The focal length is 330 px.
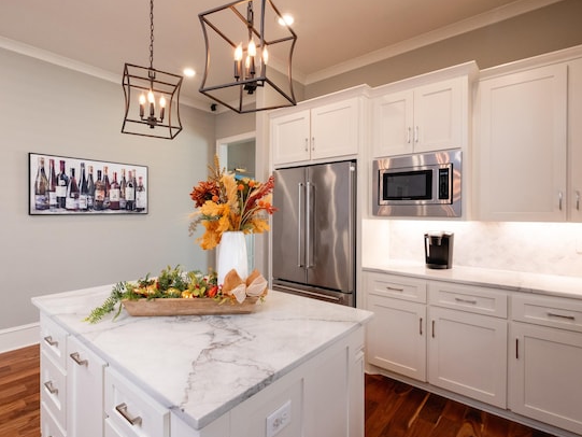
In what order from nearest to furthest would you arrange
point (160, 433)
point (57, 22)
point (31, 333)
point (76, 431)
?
point (160, 433), point (76, 431), point (57, 22), point (31, 333)

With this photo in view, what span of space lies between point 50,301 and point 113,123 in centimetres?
281

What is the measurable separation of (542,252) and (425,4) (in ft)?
6.79

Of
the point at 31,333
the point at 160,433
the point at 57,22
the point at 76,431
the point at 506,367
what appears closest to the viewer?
the point at 160,433

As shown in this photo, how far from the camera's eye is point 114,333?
120 centimetres

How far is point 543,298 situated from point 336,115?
6.50 feet

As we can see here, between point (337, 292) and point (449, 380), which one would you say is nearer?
point (449, 380)

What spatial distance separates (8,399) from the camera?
2.28m

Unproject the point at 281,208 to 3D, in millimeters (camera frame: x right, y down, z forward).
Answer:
(-98, -99, 3175)

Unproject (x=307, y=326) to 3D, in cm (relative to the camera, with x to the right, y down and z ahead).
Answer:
(6, 43, 132)

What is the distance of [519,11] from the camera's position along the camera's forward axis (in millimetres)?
2616

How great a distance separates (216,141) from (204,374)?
172 inches

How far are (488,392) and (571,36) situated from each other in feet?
8.44

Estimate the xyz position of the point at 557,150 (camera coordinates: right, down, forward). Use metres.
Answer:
(1.74, -0.45, 2.23)

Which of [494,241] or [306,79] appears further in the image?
[306,79]

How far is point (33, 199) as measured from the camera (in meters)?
3.12

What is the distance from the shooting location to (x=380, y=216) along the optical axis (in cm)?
280

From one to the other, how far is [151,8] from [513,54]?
2.81m

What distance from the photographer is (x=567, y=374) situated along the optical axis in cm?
202

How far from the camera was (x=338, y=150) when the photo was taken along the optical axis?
289 cm

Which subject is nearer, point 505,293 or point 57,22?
point 505,293

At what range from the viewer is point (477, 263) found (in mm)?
2801

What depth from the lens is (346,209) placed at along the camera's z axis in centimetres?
278
